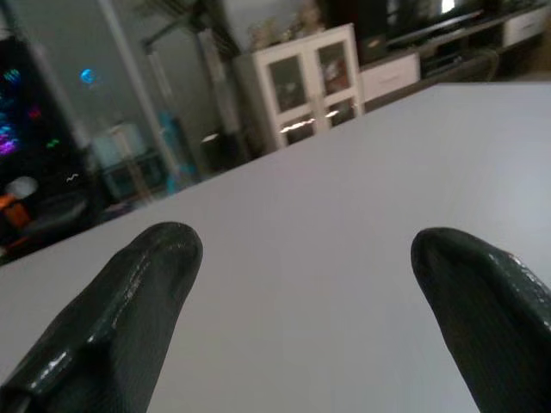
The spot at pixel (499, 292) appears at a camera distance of 3 in.
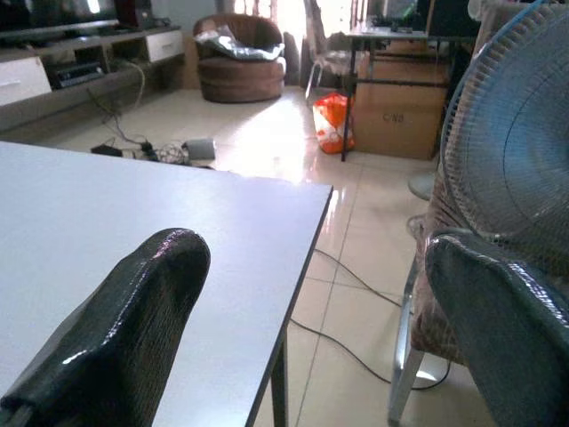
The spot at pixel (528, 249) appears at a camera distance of 24 in.
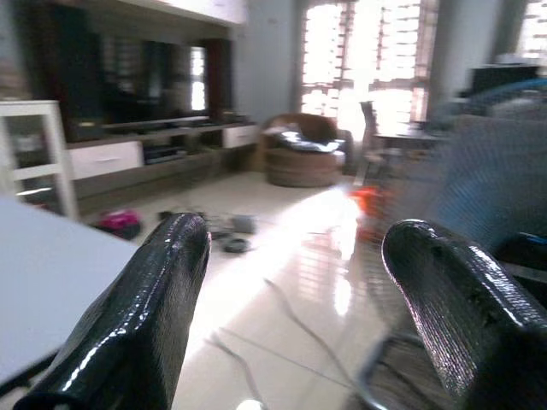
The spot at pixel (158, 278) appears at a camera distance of 3 in.
